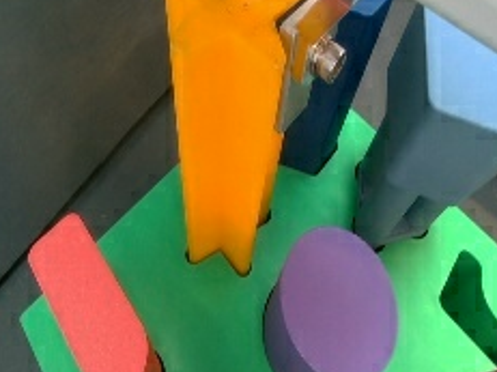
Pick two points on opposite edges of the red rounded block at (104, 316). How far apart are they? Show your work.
Actual size ≈ 2.7 cm
Edges: (65, 337), (130, 303)
Size in the image = √((130 - 65)² + (337 - 303)²) = 73 px
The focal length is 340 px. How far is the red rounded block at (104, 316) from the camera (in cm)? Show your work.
Depth = focal length · actual size / size in the image = 340 · 2.7 / 73 = 12.6 cm
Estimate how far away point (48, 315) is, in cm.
17.7
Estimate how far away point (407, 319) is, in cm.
18.0
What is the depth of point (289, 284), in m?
0.13
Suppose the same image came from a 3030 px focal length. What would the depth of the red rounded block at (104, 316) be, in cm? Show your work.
Depth = focal length · actual size / size in the image = 3030 · 2.7 / 73 = 112.1 cm
